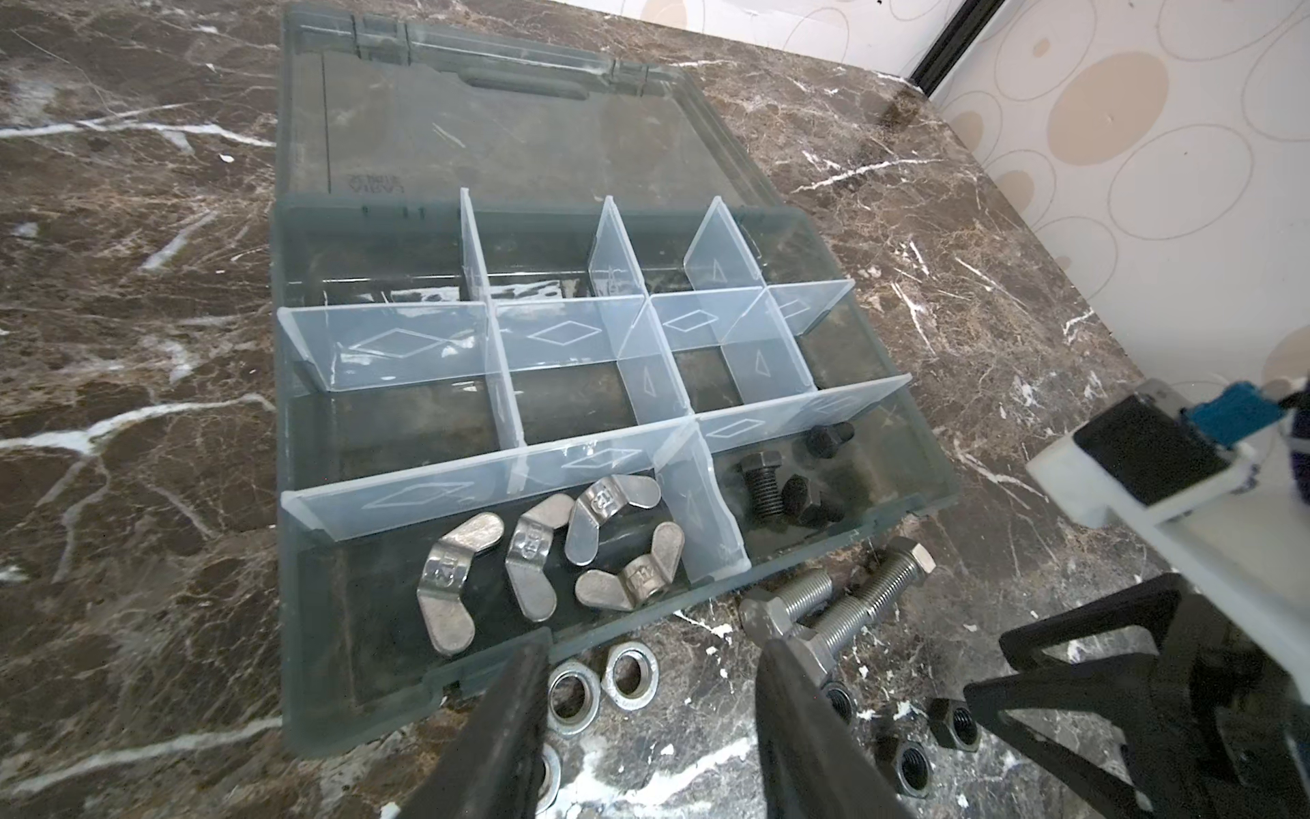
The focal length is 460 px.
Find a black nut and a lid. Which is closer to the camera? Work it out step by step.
Black nut: pixel (952, 726), depth: about 22.6 cm
Lid: pixel (420, 112), depth: about 30.9 cm
Depths: 22.6 < 30.9
Closer to the camera: black nut
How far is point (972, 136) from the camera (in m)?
0.650
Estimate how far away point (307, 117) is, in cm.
27.7
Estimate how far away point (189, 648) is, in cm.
16.1
